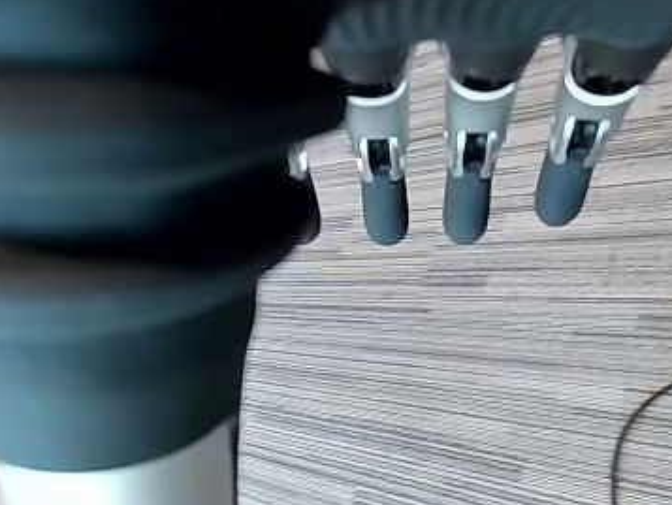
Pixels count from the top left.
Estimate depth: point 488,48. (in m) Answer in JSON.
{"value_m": 0.092}

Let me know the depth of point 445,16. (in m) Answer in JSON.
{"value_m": 0.081}

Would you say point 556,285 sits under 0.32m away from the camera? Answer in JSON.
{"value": false}

